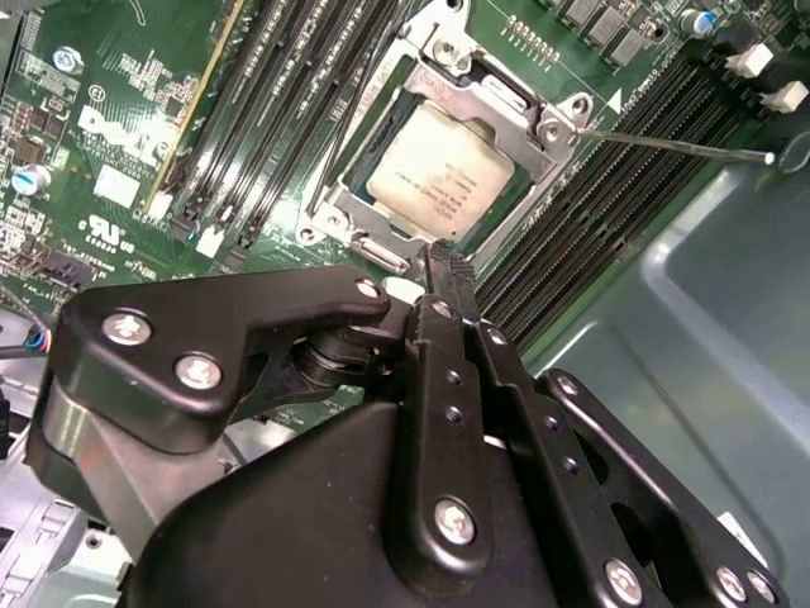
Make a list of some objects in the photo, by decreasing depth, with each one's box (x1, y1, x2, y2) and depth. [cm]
1. black memory slot: [478, 52, 759, 350], 19.9 cm
2. green motherboard: [0, 0, 810, 315], 17.2 cm
3. cylindrical capacitor: [11, 165, 51, 196], 16.8 cm
4. black memory slot: [218, 3, 358, 229], 16.5 cm
5. black memory slot: [195, 0, 335, 199], 16.5 cm
6. white connector: [762, 81, 810, 114], 16.0 cm
7. black memory slot: [225, 0, 396, 269], 15.8 cm
8. cylindrical capacitor: [678, 9, 716, 38], 15.7 cm
9. white connector: [725, 43, 773, 79], 15.3 cm
10. metal lever: [575, 128, 777, 166], 13.1 cm

